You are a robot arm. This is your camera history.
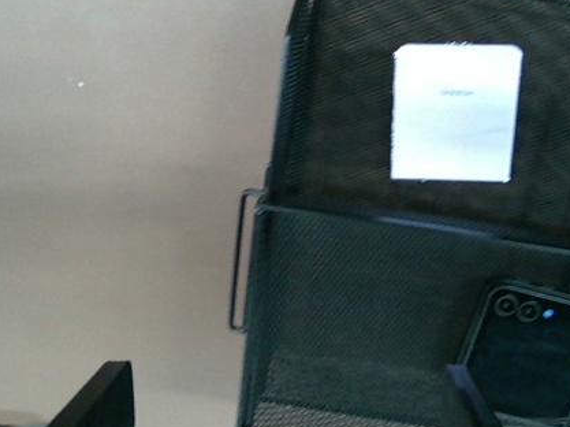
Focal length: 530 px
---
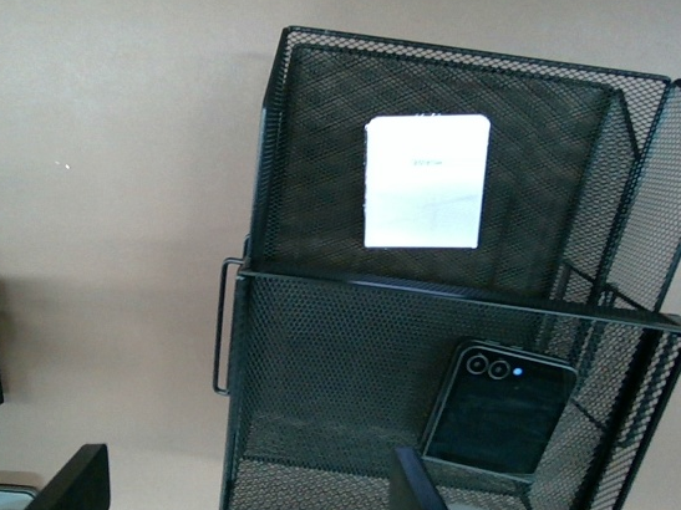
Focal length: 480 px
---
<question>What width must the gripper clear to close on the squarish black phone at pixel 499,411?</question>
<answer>~0.071 metres</answer>
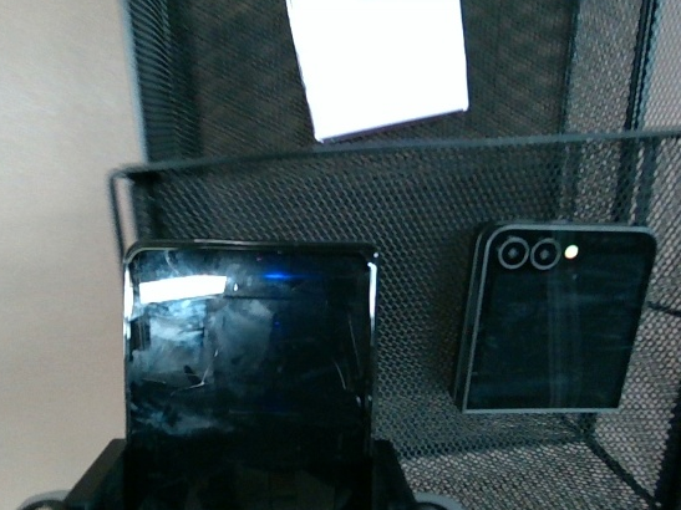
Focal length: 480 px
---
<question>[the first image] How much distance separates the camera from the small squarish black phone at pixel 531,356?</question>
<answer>~0.303 metres</answer>
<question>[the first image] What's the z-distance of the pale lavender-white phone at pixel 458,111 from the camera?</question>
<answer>~0.321 metres</answer>
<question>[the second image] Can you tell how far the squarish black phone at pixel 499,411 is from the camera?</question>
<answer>~0.290 metres</answer>
